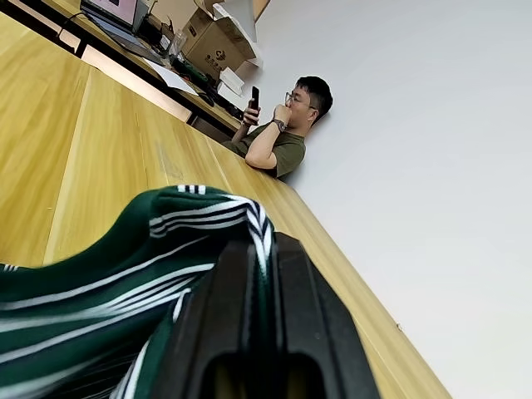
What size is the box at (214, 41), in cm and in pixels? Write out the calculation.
Actual size: about 31.3 cm
Edges: (189, 61), (235, 25)
Size in pixels = sqrt((235 - 189)^2 + (61 - 25)^2) = 58 px
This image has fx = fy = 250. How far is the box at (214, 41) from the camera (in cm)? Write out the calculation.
Depth = focal length * actual size / size in pixels = 250 * 31.3 / 58 = 134.9 cm
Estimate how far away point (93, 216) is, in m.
0.328
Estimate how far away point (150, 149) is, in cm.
55.4
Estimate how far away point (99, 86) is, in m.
0.603
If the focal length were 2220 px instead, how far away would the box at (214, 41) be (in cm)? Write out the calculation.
Depth = focal length * actual size / size in pixels = 2220 * 31.3 / 58 = 1198.0 cm
